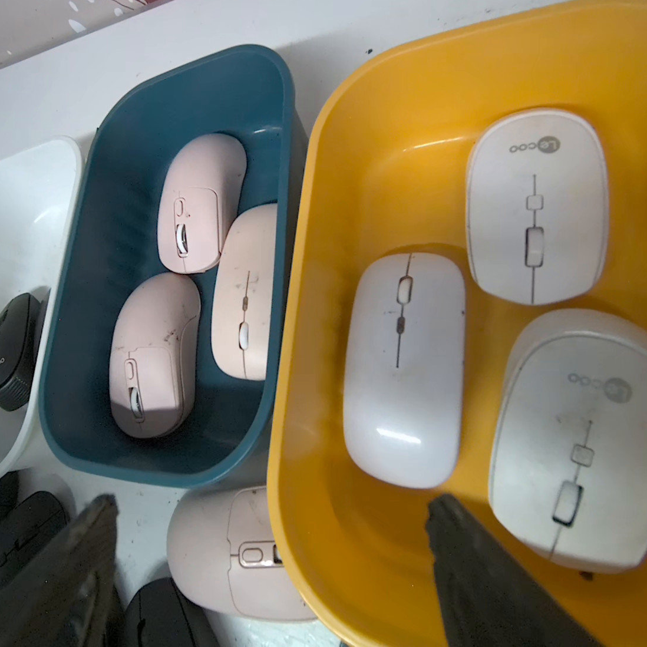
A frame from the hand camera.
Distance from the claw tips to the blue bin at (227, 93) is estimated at 259 millimeters.
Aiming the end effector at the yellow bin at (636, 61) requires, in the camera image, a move up.
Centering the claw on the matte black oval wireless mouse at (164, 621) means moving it 61 millimeters to the left and 163 millimeters down.
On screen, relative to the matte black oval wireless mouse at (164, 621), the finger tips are higher.
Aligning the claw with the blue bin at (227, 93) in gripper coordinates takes 35 millimeters to the left and 78 millimeters up.
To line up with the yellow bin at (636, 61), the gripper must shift right.
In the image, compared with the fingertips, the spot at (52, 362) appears higher.
